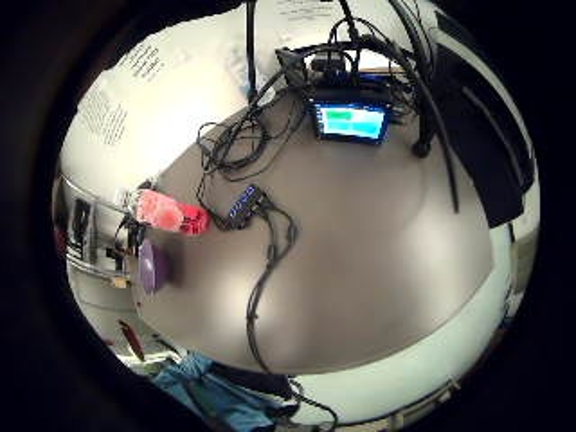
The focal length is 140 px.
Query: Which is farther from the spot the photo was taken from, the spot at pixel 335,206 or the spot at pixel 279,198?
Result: The spot at pixel 279,198.
